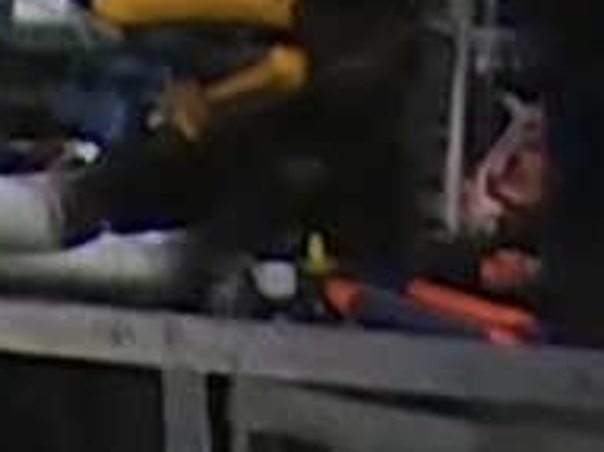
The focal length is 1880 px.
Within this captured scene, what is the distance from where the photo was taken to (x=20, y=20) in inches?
43.45

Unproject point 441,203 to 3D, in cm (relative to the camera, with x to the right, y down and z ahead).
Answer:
(6.6, -1.1, 91.5)

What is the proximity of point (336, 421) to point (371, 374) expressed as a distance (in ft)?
0.12

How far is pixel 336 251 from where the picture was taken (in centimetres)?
99.3

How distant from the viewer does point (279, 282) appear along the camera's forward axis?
0.93 metres

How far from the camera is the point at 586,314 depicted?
3.138 feet

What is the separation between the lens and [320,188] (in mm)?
1022

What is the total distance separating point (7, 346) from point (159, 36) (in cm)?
22.5

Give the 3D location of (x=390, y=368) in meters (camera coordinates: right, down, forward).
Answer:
(0.038, 0.061, 0.817)

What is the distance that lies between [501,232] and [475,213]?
1.6 centimetres

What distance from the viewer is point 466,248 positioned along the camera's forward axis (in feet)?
2.96

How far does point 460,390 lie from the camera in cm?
81.0

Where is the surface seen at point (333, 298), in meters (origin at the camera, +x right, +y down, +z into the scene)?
(0.015, 0.036, 0.930)

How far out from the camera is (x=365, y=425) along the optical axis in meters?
0.84

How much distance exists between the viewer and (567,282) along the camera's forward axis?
0.96 metres

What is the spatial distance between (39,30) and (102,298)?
0.950 ft

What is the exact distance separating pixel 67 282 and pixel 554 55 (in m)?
0.27

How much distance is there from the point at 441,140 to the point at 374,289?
7.7cm
